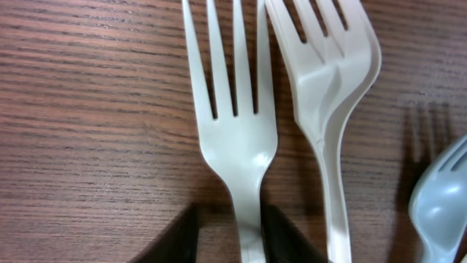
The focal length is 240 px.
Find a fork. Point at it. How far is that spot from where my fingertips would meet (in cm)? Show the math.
Where the fingertips would meet: pixel (231, 216), depth ≈ 9.5 cm
Fork: pixel (237, 137), depth ≈ 8.2 cm
Ahead = object depth - fingertip depth = 8.2 - 9.5 = -1.3 cm
Right of the fingertips ≈ 0.2 cm
Down from the fingertips ≈ -3.2 cm
Distance = √(ahead² + right² + down²) = √((-1.3)² + 0.2² + (-3.2)²) = 3.5 cm
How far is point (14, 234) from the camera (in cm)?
9.6
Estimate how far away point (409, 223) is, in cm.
10.3
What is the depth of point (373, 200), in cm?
9.8
